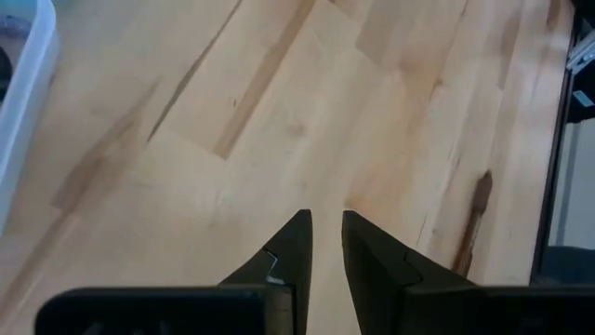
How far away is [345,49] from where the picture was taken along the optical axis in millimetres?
251

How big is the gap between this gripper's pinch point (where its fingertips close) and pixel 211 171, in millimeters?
118

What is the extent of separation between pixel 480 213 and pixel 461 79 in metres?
0.14

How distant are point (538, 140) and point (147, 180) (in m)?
0.42

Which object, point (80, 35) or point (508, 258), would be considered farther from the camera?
point (508, 258)

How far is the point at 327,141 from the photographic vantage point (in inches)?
9.25

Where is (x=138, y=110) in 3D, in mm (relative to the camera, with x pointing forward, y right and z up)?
(188, -101, 38)

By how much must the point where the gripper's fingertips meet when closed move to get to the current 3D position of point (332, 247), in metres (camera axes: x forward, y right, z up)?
(0.115, 0.014, -0.038)

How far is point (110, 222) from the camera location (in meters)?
0.17

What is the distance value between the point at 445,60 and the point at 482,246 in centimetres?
18.6

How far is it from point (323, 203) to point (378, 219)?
48 millimetres

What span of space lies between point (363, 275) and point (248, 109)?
16.9 centimetres

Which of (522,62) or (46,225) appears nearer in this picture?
(46,225)

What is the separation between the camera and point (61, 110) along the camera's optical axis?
0.17 m

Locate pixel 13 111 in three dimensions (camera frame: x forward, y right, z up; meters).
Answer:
(0.139, -0.134, 0.028)

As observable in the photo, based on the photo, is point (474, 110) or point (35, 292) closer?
point (35, 292)

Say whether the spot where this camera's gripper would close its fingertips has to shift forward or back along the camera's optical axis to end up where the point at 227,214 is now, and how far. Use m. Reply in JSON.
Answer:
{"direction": "forward", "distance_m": 0.094}

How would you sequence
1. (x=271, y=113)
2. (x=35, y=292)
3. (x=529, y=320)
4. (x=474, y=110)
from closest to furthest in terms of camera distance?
(x=529, y=320) → (x=35, y=292) → (x=271, y=113) → (x=474, y=110)

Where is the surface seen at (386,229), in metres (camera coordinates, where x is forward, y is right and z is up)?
(0.242, 0.070, -0.047)

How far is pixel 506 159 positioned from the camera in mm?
322

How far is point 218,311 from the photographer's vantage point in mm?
35

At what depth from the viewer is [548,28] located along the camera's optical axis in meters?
0.41

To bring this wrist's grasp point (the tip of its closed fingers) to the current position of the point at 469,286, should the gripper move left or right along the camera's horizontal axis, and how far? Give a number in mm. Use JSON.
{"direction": "right", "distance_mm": 22}

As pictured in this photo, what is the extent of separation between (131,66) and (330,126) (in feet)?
0.47

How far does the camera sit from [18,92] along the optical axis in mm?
139

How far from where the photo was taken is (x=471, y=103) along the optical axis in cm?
30.7

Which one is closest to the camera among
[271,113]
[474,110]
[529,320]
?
[529,320]
